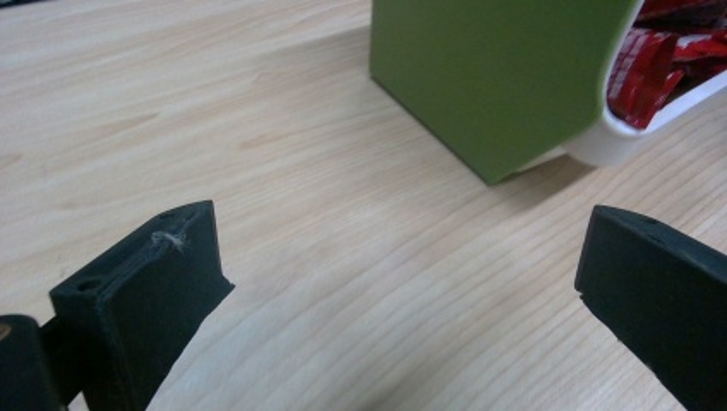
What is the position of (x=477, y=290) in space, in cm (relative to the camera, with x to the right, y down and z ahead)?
(5.0, 3.7, 16.3)

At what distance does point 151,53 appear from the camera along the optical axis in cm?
26.9

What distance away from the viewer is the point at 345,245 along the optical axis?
176 mm

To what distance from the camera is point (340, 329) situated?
5.96 inches

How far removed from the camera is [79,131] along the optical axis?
0.219 m

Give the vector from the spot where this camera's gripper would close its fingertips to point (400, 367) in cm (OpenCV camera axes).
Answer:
(0.5, 5.5, 3.0)

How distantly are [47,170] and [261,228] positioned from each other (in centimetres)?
12.7

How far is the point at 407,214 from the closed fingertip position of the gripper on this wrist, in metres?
0.075

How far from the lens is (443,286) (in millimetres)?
164

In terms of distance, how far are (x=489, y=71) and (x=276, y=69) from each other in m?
0.156

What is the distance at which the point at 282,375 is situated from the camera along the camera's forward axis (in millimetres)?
140

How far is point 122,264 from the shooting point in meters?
0.062

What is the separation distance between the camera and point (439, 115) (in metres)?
0.207

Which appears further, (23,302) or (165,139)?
(165,139)

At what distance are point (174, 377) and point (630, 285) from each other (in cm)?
14.8

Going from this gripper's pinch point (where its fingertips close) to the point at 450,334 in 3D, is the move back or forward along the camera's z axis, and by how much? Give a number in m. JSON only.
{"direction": "forward", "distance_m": 0.037}

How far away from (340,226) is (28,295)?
0.445ft

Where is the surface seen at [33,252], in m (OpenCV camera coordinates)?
(-0.151, 0.021, 0.168)

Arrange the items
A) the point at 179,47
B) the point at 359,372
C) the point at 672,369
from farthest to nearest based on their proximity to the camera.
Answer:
the point at 179,47, the point at 359,372, the point at 672,369

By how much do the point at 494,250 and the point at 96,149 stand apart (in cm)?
22.2

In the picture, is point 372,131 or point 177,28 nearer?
point 372,131

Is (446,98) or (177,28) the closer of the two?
(446,98)

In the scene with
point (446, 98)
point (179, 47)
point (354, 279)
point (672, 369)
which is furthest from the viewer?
point (179, 47)

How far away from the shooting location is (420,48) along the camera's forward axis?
7.79 inches

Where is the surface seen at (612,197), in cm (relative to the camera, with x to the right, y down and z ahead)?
(13.4, -0.4, 19.8)

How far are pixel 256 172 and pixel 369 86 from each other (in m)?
0.101

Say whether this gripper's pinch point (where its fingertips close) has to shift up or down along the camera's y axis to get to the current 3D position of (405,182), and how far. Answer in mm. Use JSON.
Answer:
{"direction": "up", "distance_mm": 20}
